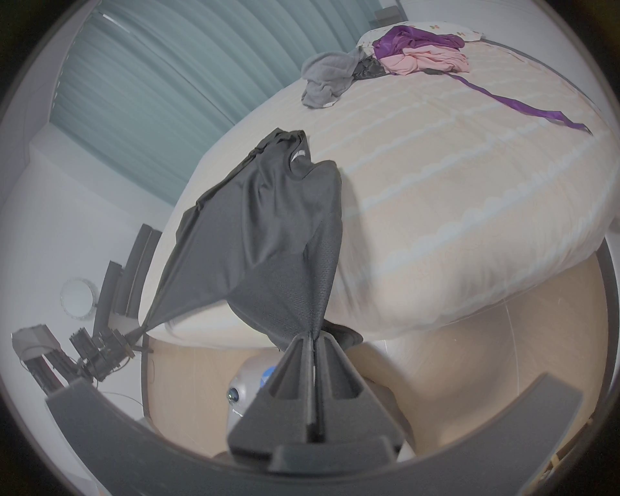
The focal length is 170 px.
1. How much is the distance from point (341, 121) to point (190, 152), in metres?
1.975 metres
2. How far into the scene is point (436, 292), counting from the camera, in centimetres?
12.2 centimetres
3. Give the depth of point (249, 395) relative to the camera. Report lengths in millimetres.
316 millimetres
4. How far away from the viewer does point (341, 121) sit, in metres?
0.289 metres
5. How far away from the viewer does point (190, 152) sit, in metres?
1.451 metres
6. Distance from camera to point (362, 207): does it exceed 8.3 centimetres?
yes
